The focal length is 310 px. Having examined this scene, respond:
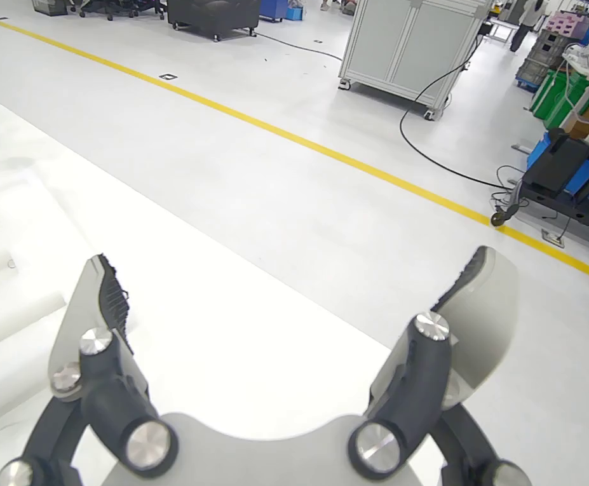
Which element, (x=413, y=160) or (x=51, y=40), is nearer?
(x=413, y=160)

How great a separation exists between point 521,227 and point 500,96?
114.32 inches

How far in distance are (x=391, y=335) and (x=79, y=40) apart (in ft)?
11.984

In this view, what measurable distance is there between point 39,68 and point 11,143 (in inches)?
96.66

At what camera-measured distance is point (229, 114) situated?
2025 millimetres

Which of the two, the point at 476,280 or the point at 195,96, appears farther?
the point at 195,96

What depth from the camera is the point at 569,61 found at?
1939 millimetres

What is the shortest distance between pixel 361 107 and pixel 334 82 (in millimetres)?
516

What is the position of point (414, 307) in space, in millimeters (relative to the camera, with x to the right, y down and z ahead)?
(448, 246, 1180)

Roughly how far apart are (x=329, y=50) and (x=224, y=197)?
317.6 centimetres

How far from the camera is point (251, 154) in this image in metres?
1.725

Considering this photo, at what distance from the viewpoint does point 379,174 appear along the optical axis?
1.822 meters

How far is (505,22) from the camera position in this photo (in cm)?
529.8

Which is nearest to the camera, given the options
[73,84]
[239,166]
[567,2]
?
[239,166]

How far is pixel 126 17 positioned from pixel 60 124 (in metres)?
2.921

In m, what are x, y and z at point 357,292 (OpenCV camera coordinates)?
(0.228, 0.190, 1.176)

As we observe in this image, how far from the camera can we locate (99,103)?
6.073 feet

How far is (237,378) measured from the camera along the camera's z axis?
314 mm

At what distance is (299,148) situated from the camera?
185.7 centimetres

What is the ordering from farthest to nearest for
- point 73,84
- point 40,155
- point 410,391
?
1. point 73,84
2. point 40,155
3. point 410,391

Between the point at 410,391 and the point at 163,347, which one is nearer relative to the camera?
the point at 410,391

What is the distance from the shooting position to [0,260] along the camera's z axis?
1.043 feet

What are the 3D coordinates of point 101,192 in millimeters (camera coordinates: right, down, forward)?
(-311, -81, 458)
